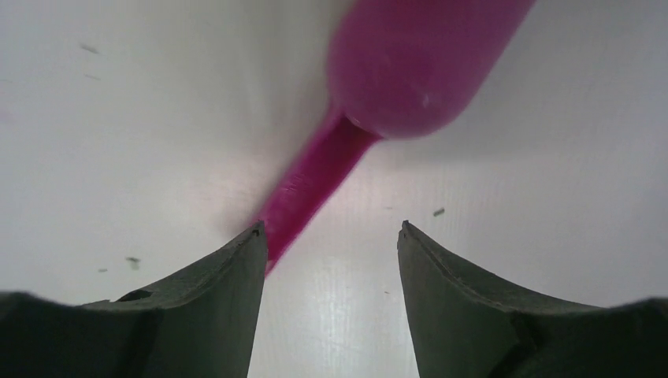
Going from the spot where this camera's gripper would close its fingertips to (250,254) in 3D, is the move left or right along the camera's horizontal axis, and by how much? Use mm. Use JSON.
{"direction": "left", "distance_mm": 28}

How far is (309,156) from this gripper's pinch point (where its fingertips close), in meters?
0.036

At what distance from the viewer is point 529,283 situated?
0.202 m

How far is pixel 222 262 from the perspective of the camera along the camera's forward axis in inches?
3.82

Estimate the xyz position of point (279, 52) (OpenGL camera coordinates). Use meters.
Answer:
(-0.025, 0.060, -0.148)

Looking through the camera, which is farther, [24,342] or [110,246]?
[110,246]

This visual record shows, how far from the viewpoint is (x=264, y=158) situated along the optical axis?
172 millimetres

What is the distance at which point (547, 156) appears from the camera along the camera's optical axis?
164 mm

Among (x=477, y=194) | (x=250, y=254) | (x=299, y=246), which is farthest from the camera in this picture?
(x=299, y=246)

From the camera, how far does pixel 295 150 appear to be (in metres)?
0.169

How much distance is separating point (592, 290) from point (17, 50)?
328mm

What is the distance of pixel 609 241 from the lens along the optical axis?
0.185 metres

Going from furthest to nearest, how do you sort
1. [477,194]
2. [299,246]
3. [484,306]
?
[299,246] > [477,194] > [484,306]

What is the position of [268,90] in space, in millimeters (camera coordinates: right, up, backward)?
(-32, 45, -156)

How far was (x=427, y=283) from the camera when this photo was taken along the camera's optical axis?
10.3 cm

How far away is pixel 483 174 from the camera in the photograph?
0.170 m

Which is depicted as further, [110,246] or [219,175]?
[110,246]

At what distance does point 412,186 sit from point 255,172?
3.20 inches

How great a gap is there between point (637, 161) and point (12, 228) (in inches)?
13.64

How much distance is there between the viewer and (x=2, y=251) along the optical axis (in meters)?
0.212

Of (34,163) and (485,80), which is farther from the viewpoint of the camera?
(34,163)

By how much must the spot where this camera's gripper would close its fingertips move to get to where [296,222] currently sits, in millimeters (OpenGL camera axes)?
(-19, 0, -24)

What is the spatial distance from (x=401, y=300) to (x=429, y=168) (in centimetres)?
9.1

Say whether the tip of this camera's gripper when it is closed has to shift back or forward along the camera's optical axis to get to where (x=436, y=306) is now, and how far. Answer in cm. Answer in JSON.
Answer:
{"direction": "back", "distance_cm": 5.6}

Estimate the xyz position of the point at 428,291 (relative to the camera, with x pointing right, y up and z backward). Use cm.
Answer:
(2.8, -3.1, -10.2)

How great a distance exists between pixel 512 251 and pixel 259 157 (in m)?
0.149

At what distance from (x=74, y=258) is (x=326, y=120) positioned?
0.185 metres
